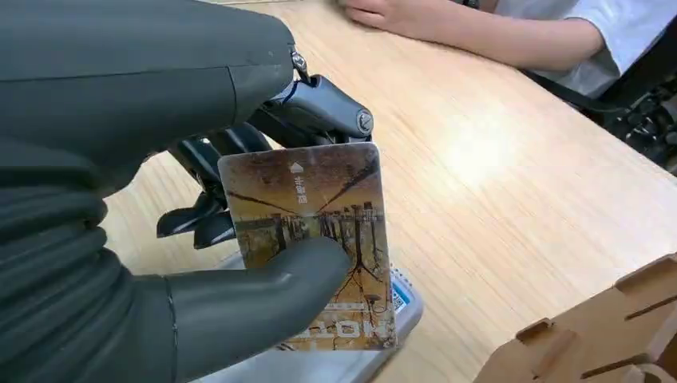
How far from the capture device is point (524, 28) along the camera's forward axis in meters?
0.42

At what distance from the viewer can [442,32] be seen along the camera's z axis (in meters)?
0.42
